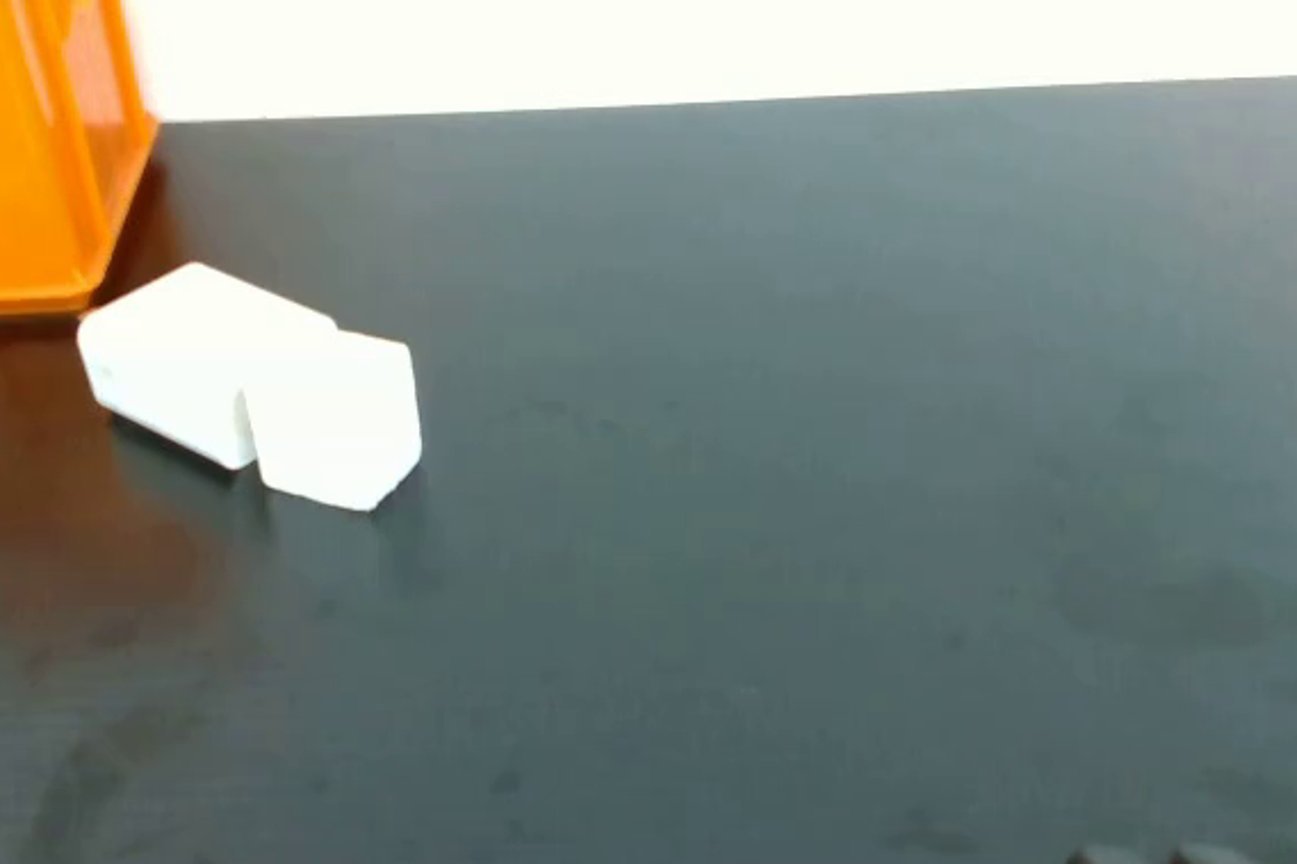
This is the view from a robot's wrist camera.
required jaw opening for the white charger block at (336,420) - 4.1 centimeters
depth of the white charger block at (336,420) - 33.3 centimeters
